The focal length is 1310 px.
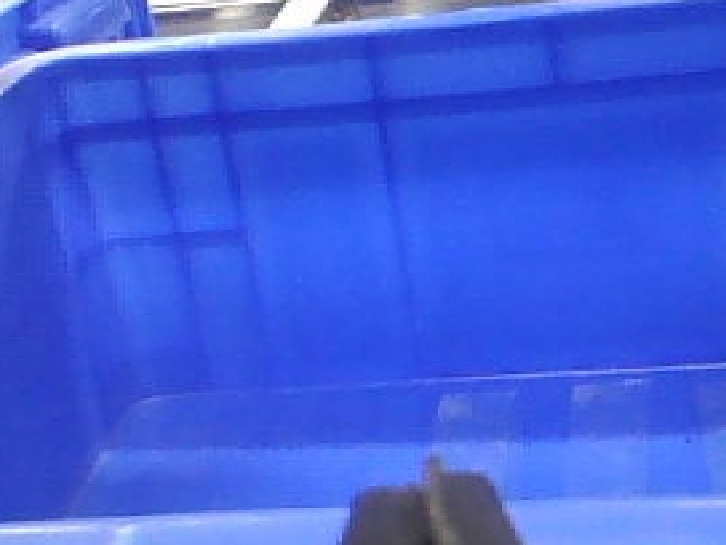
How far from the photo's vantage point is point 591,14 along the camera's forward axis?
48.1 cm

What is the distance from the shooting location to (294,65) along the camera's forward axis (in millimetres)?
506

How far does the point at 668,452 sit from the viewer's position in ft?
1.629

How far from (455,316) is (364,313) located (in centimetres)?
3.8

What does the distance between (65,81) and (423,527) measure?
1.473 feet

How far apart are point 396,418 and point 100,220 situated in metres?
0.147

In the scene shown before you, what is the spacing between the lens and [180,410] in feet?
1.867

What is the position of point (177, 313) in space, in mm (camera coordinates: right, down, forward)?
(-79, 17, 562)

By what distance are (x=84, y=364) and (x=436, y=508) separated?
0.454 meters

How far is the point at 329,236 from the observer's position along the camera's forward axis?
0.536m

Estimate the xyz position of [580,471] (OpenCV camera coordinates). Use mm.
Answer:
(82, 74, 494)

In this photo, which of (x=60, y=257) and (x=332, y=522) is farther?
(x=60, y=257)

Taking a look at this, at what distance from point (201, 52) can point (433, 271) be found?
128 millimetres

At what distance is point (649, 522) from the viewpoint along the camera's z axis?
21.0 cm

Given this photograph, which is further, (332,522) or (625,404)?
(625,404)

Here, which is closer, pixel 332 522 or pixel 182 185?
pixel 332 522

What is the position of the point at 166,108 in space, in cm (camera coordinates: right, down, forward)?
(-7.8, -6.5, 52.3)

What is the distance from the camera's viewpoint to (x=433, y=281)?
0.538 meters

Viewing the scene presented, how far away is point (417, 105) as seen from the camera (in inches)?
19.90

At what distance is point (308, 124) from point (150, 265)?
0.095m

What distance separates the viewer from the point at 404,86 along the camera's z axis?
1.651 feet
